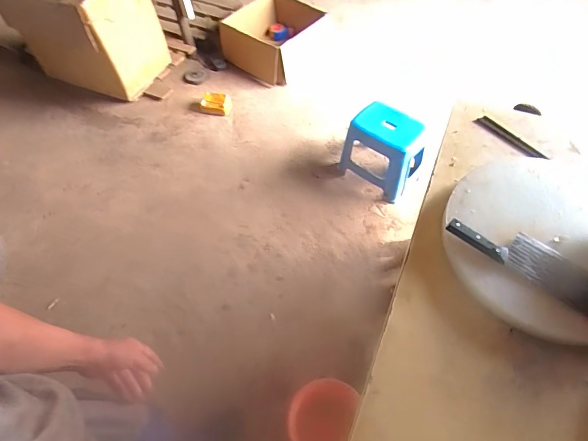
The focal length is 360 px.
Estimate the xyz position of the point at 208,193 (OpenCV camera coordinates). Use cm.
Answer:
(-43.7, -13.8, 188.0)

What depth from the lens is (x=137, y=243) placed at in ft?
5.66

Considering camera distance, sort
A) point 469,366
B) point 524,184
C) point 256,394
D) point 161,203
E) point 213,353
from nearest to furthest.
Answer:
1. point 469,366
2. point 524,184
3. point 256,394
4. point 213,353
5. point 161,203

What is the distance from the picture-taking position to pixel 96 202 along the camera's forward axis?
184.2cm

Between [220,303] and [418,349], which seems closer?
[418,349]

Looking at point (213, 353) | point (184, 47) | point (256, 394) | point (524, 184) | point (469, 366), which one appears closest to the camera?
point (469, 366)

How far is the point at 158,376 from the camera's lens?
4.628ft

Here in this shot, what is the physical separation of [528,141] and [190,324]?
1363mm

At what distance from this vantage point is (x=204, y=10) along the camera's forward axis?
2523mm

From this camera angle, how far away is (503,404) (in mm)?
571

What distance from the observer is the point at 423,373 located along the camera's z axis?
604 millimetres

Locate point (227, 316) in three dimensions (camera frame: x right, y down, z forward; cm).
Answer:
(-27.9, 40.7, 155.0)

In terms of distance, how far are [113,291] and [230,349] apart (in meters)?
0.58

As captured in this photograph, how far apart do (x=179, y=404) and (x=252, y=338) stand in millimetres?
345

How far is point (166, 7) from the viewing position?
244.5 centimetres

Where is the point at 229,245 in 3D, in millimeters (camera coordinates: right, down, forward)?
(-298, 119, 1704)

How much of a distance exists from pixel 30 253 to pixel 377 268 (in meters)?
1.57

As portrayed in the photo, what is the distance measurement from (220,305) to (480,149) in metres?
1.18

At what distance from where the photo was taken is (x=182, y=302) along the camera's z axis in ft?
5.24

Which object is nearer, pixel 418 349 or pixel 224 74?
pixel 418 349

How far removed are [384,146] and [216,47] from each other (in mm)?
1486

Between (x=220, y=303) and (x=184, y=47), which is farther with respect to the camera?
(x=184, y=47)

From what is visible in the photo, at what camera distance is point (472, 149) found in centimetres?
86.2
